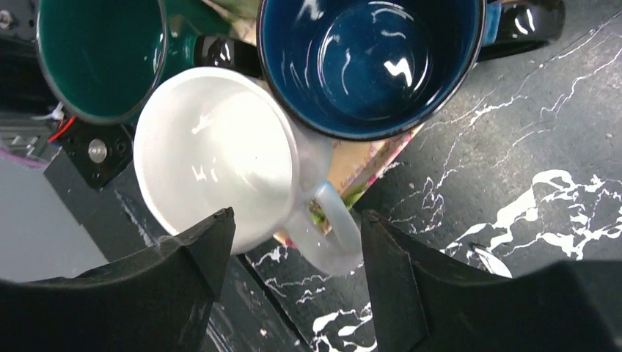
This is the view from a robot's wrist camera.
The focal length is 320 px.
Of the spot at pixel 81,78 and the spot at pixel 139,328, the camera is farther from the spot at pixel 81,78.
